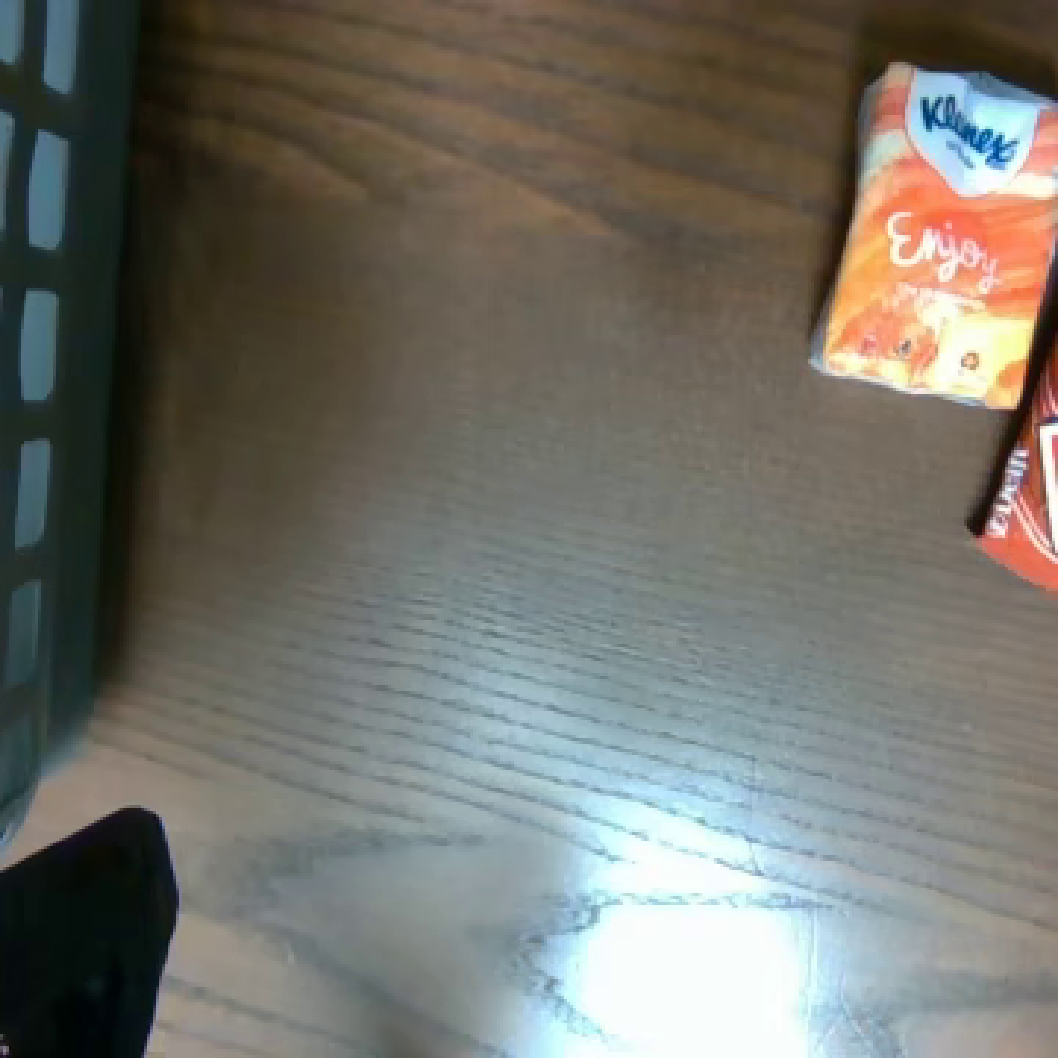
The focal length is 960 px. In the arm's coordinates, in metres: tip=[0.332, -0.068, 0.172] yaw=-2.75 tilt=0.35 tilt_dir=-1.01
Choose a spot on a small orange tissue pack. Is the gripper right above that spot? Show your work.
Small orange tissue pack: pixel (941, 230)
Spot straight below the gripper: (652, 576)
Gap right in the image ≈ 0.068 m
Gap up in the image ≈ 0.091 m
Image right, in the arm's axes = (cos(yaw), sin(yaw)) = (cos(-2.75), sin(-2.75)) = (-0.924, -0.382)
Image up, in the arm's axes = (-sin(yaw), cos(yaw)) = (0.382, -0.924)
Move = gap right × image right + gap up × image up = 0.068 × (-0.924, -0.382) + 0.091 × (0.382, -0.924) = (-0.028, -0.110) m
New position = tip + move = (0.332, -0.068) + (-0.028, -0.110) = (0.304, -0.178) m
Length of the move = √((-0.028)² + (-0.110)²) = 0.114 m
Lined up (within 0.02 m)? 0.114 ≥ 0.02, so no
